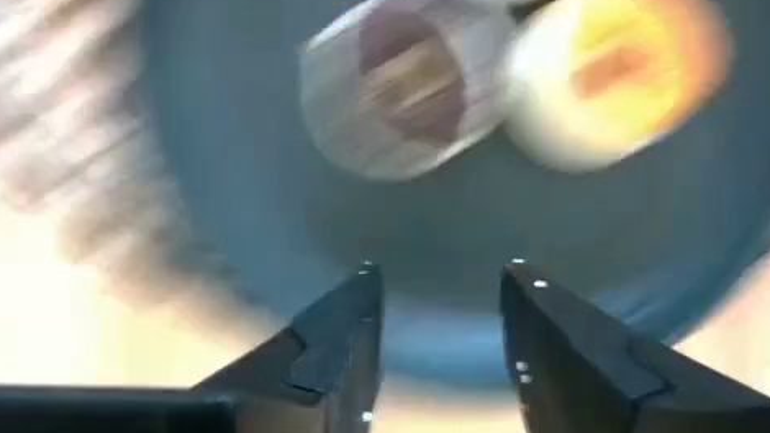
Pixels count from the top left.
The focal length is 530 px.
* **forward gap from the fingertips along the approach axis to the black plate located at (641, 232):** 0.051 meters
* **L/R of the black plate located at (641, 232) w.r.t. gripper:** Right
